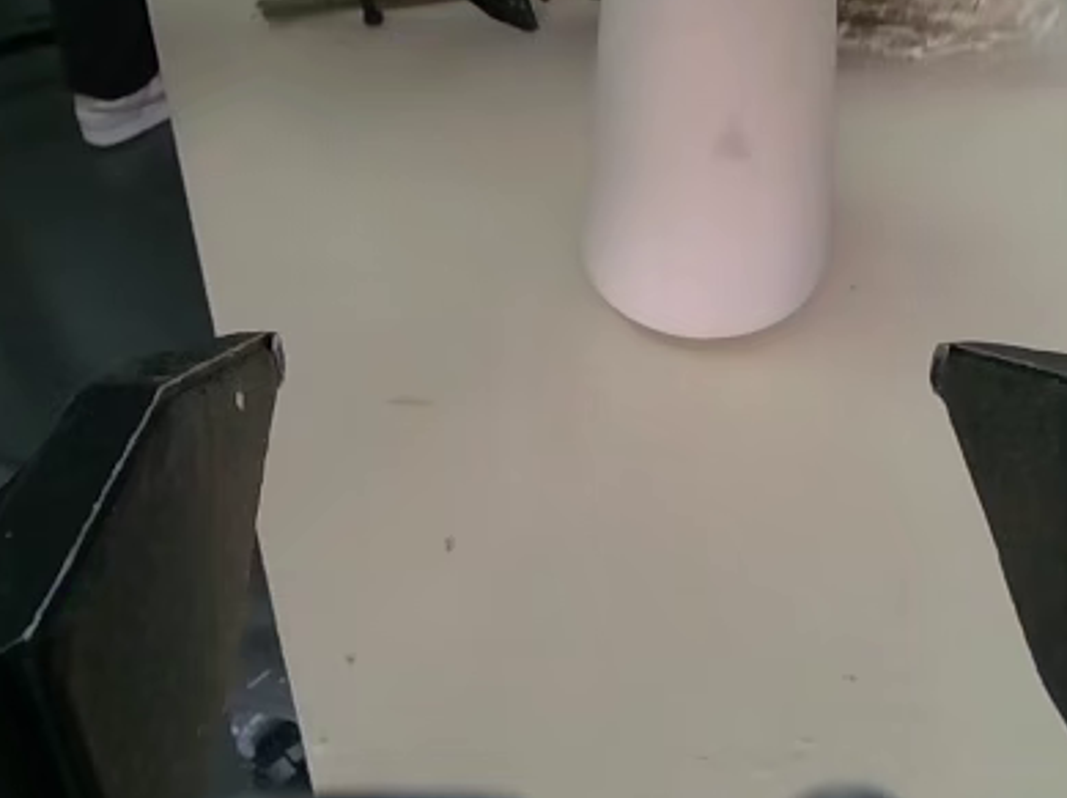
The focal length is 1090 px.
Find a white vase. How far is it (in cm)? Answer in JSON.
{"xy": [717, 17], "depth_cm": 27.3}
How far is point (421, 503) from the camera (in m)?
0.320
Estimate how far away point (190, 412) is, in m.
0.079
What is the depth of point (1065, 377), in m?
0.082
